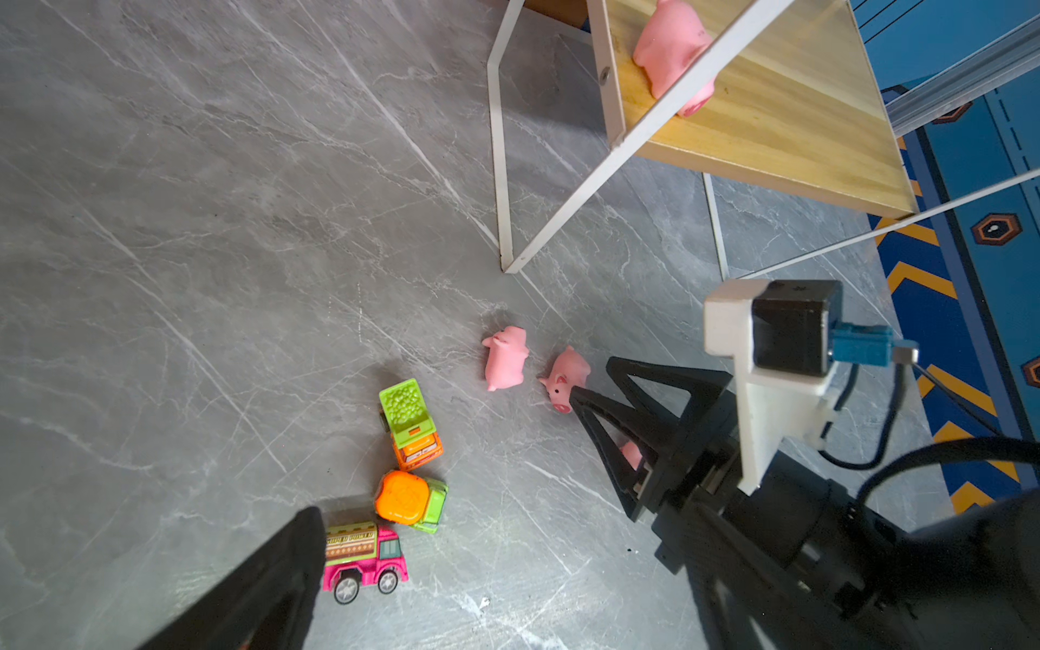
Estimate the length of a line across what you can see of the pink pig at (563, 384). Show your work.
Physical size ≈ 4.1 cm
Edge pixels: (550, 400), (584, 360)
Size in the image = sqrt((584 - 550)^2 + (400 - 360)^2) = 52 px
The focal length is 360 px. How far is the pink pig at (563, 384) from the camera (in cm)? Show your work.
Distance from the camera = focal length * physical size / size in the image = 360 * 4.1 / 52 = 28.4 cm
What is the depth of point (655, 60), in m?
0.177
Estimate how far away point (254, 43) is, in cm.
27.6
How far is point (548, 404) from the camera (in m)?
0.306
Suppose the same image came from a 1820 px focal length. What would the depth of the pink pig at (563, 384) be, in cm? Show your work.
Distance from the camera = focal length * physical size / size in the image = 1820 * 4.1 / 52 = 143.5 cm
